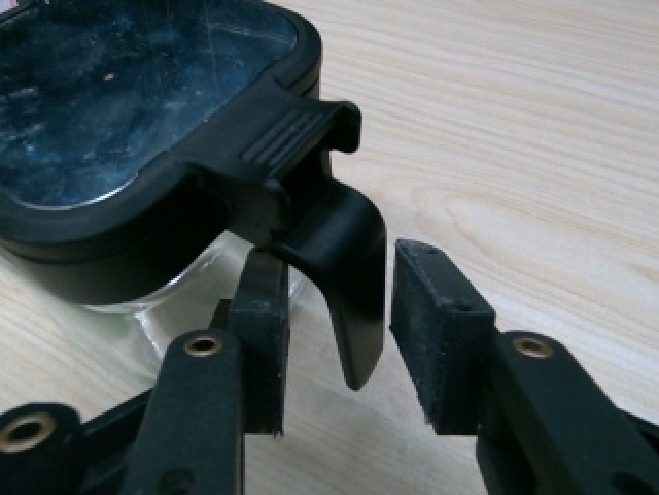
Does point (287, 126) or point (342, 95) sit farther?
point (342, 95)

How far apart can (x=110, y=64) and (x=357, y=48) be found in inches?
7.43

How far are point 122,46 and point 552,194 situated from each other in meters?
0.17

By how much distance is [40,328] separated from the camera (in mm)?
145

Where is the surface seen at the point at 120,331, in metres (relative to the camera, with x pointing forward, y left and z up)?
(0.145, 0.070, -0.028)

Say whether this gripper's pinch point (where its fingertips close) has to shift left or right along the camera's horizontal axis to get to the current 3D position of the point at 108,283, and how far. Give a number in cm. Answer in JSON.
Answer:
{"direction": "left", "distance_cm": 3.9}

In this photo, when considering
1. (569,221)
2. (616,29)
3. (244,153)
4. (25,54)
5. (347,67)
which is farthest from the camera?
(616,29)

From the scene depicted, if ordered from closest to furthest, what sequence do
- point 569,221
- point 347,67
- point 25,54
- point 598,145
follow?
point 25,54
point 569,221
point 598,145
point 347,67

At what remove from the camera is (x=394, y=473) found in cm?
12.4

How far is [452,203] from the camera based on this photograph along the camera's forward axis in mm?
182

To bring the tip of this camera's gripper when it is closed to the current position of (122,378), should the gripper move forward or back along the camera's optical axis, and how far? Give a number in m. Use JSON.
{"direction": "forward", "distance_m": 0.023}

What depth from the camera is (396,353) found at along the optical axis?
0.468 ft

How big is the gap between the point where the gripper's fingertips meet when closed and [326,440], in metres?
0.05

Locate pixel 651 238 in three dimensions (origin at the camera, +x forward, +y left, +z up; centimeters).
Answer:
(17.5, -12.1, 0.4)

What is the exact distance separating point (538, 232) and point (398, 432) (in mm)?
95

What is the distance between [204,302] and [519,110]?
17.2cm

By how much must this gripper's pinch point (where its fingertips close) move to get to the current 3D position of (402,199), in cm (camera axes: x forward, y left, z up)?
(7.0, -2.7, 2.6)

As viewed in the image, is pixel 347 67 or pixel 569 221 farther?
pixel 347 67

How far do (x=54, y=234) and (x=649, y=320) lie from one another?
0.17m

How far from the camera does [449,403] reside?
0.07 metres

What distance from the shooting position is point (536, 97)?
22.5 cm

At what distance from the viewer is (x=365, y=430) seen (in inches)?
5.13

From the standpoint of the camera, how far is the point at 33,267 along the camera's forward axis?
6.5 cm

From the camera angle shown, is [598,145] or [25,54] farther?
[598,145]

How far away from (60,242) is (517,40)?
10.56 inches

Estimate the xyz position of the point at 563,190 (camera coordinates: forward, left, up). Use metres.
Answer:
(0.188, -0.096, 0.023)

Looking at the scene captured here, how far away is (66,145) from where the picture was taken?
72mm
